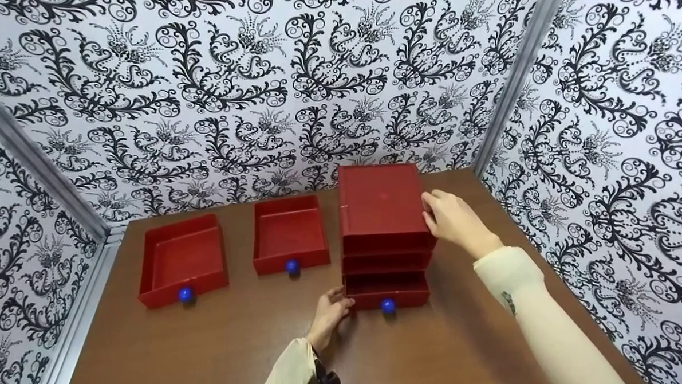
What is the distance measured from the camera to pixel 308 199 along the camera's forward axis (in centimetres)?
86.8

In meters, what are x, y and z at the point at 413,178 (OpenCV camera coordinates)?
(0.166, -0.030, 0.686)

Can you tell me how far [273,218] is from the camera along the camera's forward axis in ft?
2.839

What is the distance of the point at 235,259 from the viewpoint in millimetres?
773

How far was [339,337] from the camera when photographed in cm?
65.0

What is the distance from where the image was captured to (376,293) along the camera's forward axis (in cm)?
65.0

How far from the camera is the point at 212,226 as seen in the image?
78.9 centimetres

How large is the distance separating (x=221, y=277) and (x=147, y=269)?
0.213 m

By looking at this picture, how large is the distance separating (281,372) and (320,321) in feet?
0.340

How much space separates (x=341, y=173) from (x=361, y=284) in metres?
0.267

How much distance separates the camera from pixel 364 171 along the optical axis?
2.223ft

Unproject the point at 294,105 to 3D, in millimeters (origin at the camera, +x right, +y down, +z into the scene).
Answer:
(-110, -206, 706)

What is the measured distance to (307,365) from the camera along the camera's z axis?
19.68 inches

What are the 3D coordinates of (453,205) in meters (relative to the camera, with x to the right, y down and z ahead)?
(0.192, 0.023, 0.515)

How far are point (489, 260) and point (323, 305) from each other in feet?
1.051

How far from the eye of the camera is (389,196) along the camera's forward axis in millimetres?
647

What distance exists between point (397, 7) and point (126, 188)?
2.644 feet
